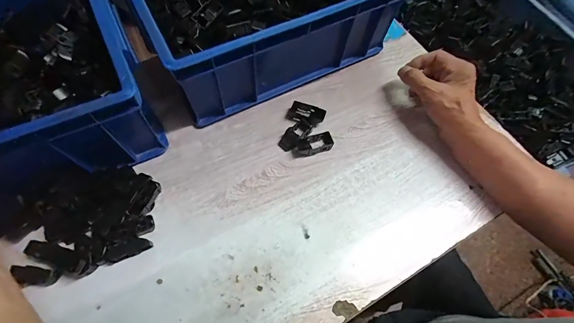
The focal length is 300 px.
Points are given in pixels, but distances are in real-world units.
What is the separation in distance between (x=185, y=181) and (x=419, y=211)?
306 mm

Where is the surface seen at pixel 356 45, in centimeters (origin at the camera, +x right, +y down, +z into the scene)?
(10.5, -17.5, 44.7)

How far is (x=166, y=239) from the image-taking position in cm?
35.3

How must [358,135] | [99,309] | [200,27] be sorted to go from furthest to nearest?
[358,135] → [200,27] → [99,309]

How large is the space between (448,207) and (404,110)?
0.516 feet

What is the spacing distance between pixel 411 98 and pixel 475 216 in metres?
0.189

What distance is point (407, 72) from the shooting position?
41.8cm

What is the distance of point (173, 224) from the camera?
1.182 feet

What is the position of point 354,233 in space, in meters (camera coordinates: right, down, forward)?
(0.083, 0.090, 0.366)

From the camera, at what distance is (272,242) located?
1.181ft

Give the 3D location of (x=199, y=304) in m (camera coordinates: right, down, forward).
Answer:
(-0.098, 0.159, 0.329)

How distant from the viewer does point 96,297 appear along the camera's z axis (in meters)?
0.326

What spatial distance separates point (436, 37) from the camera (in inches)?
24.37

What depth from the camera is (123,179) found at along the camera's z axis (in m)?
0.368

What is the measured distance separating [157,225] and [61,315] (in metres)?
0.127

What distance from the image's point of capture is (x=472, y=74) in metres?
0.382

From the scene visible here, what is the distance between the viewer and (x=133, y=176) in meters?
0.378

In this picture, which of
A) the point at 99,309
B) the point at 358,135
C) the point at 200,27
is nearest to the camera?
the point at 99,309

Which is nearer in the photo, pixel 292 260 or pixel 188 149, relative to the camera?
pixel 292 260

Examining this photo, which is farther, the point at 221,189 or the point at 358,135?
the point at 358,135

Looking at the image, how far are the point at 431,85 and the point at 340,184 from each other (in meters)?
0.177

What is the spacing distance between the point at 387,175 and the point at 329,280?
0.160 meters

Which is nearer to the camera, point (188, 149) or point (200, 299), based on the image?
point (200, 299)
